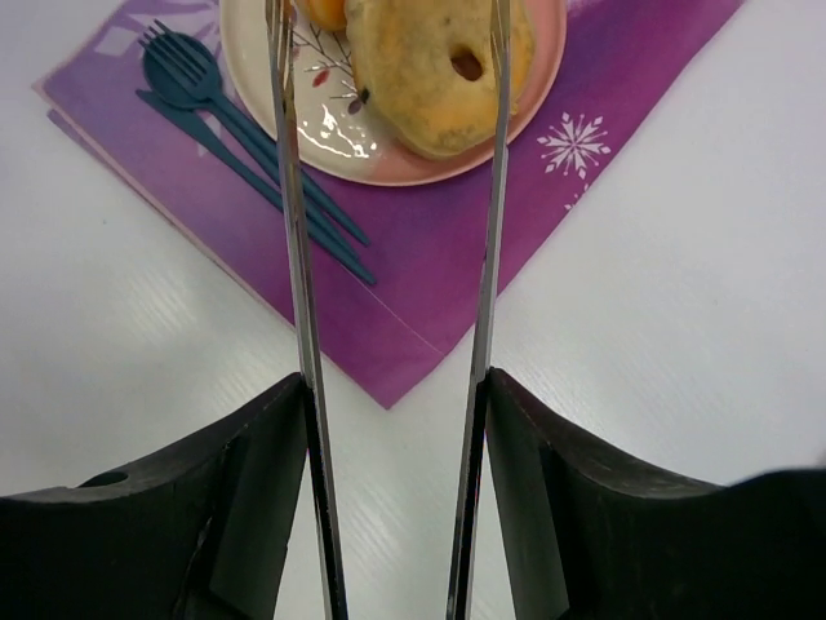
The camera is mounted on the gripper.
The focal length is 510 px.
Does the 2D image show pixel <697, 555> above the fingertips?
no
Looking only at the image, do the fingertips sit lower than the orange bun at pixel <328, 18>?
yes
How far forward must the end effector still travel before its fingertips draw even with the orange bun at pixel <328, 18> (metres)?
0.233
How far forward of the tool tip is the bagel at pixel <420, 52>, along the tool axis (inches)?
7.6
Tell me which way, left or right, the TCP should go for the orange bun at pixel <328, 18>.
left
